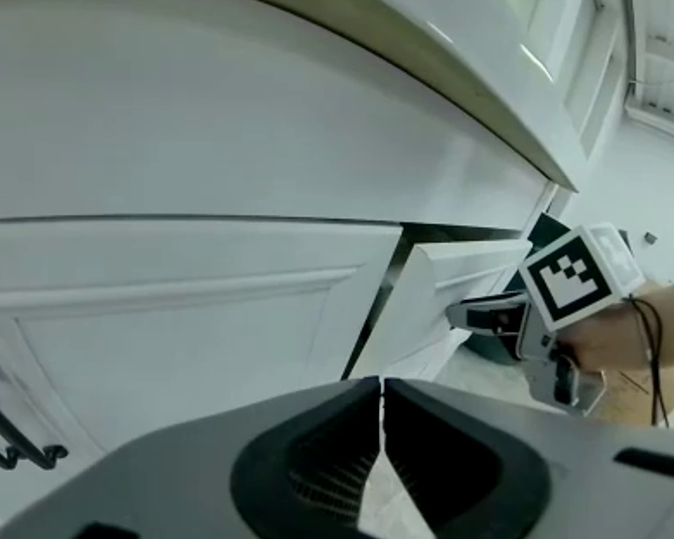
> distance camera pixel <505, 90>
10.6 centimeters
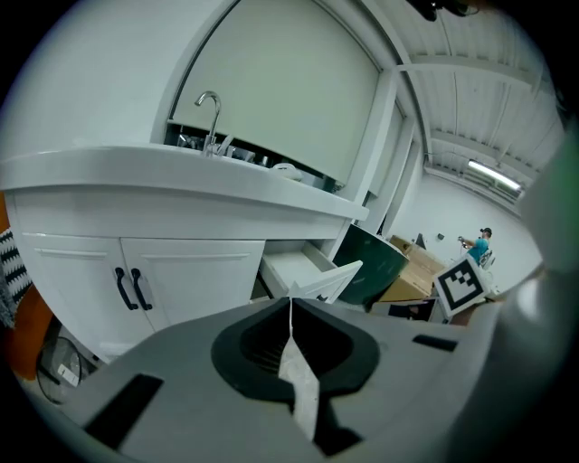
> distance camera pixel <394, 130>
155.4 centimeters
